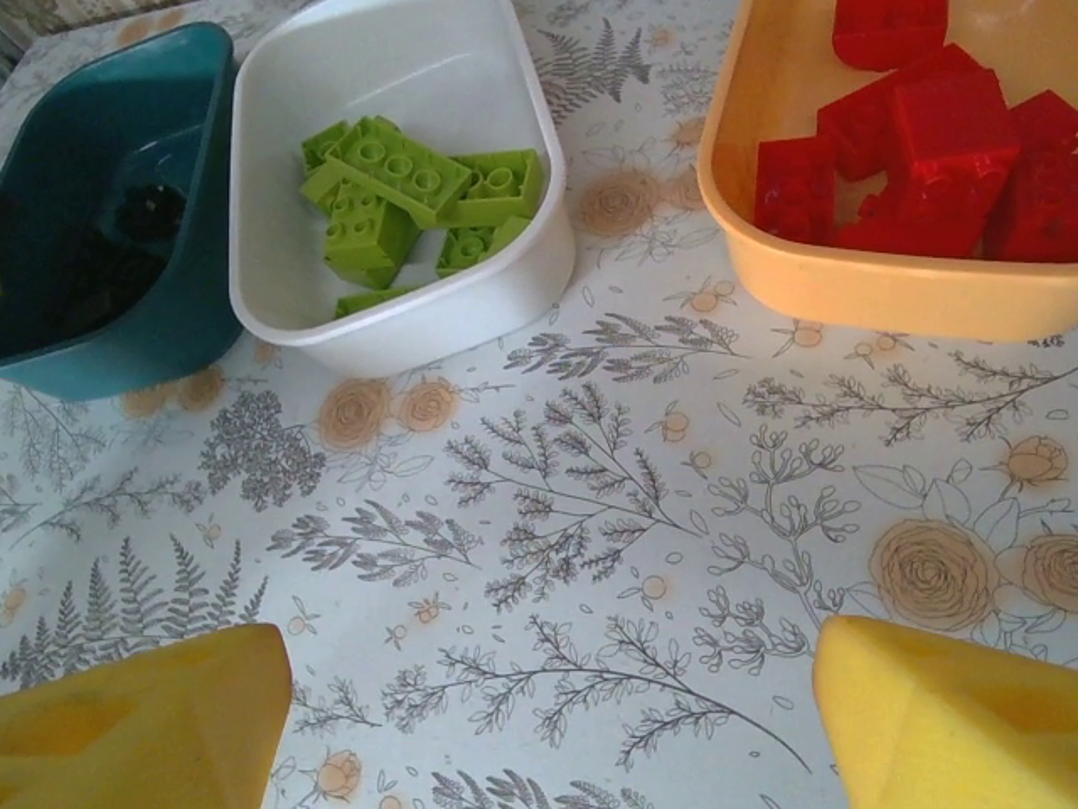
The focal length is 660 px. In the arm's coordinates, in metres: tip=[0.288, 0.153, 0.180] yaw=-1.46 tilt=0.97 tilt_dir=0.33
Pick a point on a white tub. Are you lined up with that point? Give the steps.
White tub: pixel (435, 66)
Going straight down, the gripper lands at: (692, 714)
Error right in the picture ≈ -0.114 m
Error up in the picture ≈ 0.380 m
Picture right, in the arm's axes = (cos(yaw), sin(yaw)) = (cos(-1.46), sin(-1.46)) = (0.111, -0.994)
Picture up, in the arm's axes = (-sin(yaw), cos(yaw)) = (0.994, 0.111)
Move = error right × picture right + error up × picture up = -0.114 × (0.111, -0.994) + 0.380 × (0.994, 0.111) = (0.365, 0.155) m
New position = tip + move = (0.288, 0.153) + (0.365, 0.155) = (0.653, 0.308) m
Length of the move = √(0.365² + 0.155²) = 0.397 m
Lined up (within 0.02 m)? 0.397 ≥ 0.02, so no
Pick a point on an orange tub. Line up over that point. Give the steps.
Orange tub: pixel (784, 71)
Going straight down, the gripper lands at: (692, 714)
Error right in the picture ≈ 0.085 m
Error up in the picture ≈ 0.291 m
Picture right, in the arm's axes = (cos(yaw), sin(yaw)) = (cos(-1.46), sin(-1.46)) = (0.111, -0.994)
Picture up, in the arm's axes = (-sin(yaw), cos(yaw)) = (0.994, 0.111)
Move = error right × picture right + error up × picture up = 0.085 × (0.111, -0.994) + 0.291 × (0.994, 0.111) = (0.299, -0.052) m
New position = tip + move = (0.288, 0.153) + (0.299, -0.052) = (0.587, 0.101) m
Length of the move = √(0.299² + (-0.052)²) = 0.303 m
Lined up before the move (within 0.02 m)? 0.303 ≥ 0.02, so no
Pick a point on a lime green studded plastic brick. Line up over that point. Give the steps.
Lime green studded plastic brick: pixel (507, 177)
Going straight down, the gripper lands at: (692, 714)
Error right in the picture ≈ -0.055 m
Error up in the picture ≈ 0.239 m
Picture right, in the arm's axes = (cos(yaw), sin(yaw)) = (cos(-1.46), sin(-1.46)) = (0.111, -0.994)
Picture up, in the arm's axes = (-sin(yaw), cos(yaw)) = (0.994, 0.111)
Move = error right × picture right + error up × picture up = -0.055 × (0.111, -0.994) + 0.239 × (0.994, 0.111) = (0.231, 0.081) m
New position = tip + move = (0.288, 0.153) + (0.231, 0.081) = (0.519, 0.234) m
Length of the move = √(0.231² + 0.081²) = 0.245 m
Lined up before the move (within 0.02 m)? 0.245 ≥ 0.02, so no
